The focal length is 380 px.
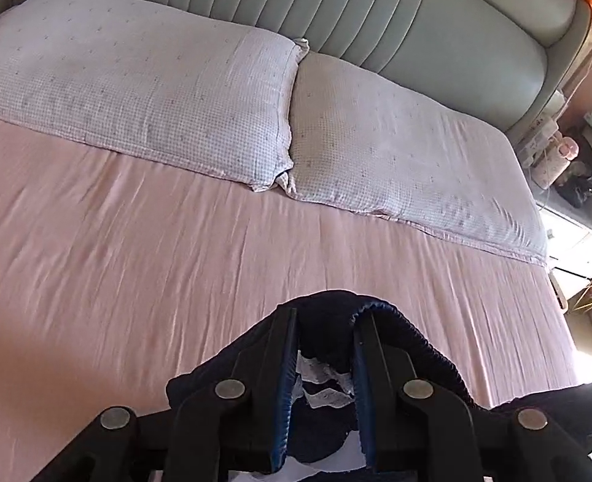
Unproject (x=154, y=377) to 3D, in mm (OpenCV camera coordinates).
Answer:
(-149, 143, 359)

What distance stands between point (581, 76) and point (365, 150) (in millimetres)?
975

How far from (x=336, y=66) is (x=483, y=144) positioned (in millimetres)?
427

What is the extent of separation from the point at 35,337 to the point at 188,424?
1.211 ft

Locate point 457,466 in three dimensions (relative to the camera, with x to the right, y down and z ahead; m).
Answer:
(0.028, 0.041, 0.054)

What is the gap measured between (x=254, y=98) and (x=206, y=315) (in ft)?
1.231

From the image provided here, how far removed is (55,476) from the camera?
0.051 m

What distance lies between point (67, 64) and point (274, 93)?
0.384m

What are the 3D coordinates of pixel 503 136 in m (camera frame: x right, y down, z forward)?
(0.584, -0.291, 0.924)

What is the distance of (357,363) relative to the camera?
0.308 ft

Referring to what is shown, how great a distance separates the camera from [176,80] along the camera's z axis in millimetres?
566

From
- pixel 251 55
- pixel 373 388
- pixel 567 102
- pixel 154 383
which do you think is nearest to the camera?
pixel 373 388

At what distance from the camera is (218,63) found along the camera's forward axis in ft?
2.036

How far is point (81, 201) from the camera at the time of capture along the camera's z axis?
1.464 ft

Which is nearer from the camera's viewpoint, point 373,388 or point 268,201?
point 373,388

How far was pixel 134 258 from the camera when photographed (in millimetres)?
433

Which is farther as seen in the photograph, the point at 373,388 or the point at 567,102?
the point at 567,102

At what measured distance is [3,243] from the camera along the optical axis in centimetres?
36.0

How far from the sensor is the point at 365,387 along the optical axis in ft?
0.271

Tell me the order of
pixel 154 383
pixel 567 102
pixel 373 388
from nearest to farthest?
1. pixel 373 388
2. pixel 154 383
3. pixel 567 102

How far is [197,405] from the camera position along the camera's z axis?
7.4cm

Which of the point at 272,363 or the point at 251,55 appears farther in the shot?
the point at 251,55

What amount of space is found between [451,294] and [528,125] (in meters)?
0.717
